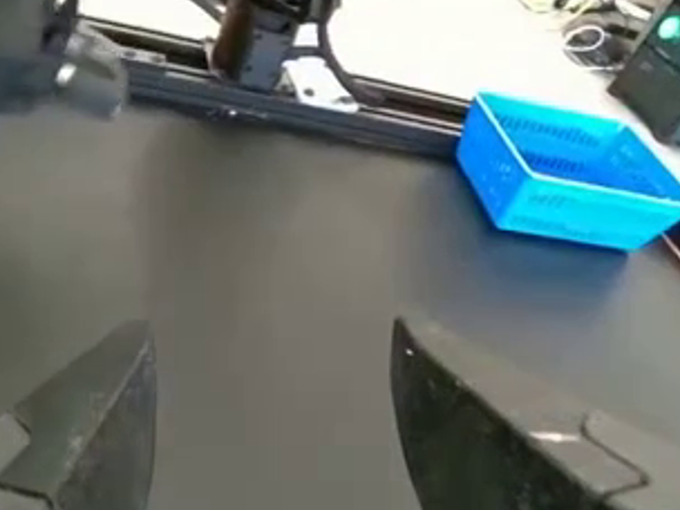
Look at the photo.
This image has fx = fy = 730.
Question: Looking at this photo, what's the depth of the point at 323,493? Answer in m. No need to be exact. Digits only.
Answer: 0.32

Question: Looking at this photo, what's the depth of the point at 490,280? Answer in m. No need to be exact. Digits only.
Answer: 0.50

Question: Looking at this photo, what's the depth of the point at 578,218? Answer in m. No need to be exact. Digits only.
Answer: 0.55

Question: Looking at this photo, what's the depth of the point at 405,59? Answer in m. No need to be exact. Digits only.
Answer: 2.90

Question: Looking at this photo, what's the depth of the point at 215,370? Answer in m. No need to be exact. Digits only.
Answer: 0.35

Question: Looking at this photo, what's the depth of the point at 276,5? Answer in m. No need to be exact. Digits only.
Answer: 0.49

